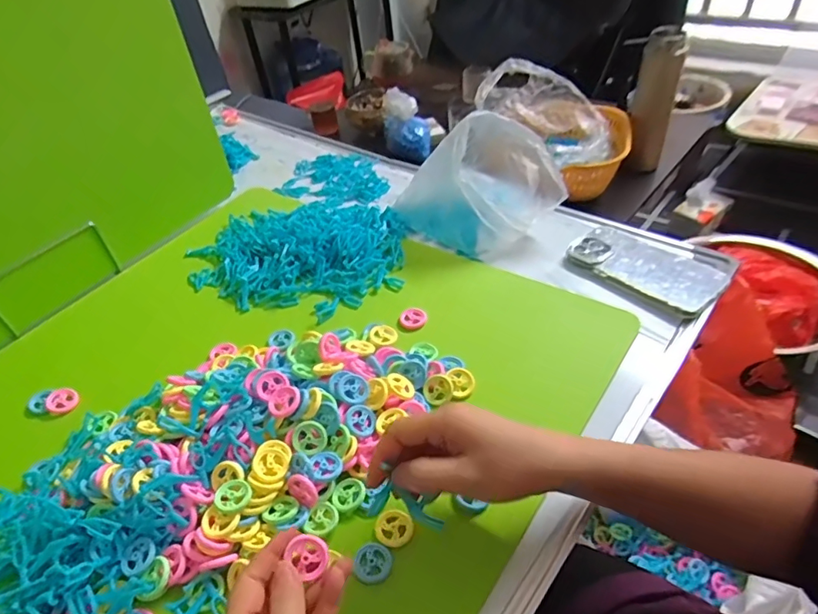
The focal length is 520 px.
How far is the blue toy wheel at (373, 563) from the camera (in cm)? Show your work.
Edges: (373, 542), (373, 585)
True span ≈ 3.4 cm
Apparent span = 585 − 542 = 43 px
Depth = focal length × true span ÷ apparent span = 520 × 3.4 ÷ 43 = 41.1 cm
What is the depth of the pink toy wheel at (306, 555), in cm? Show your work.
Edges: (292, 538), (323, 574)
True span ≈ 3.1 cm
Apparent span = √((323 − 292)² + (574 − 538)²) = 48 px
Depth = focal length × true span ÷ apparent span = 520 × 3.1 ÷ 48 = 33.6 cm
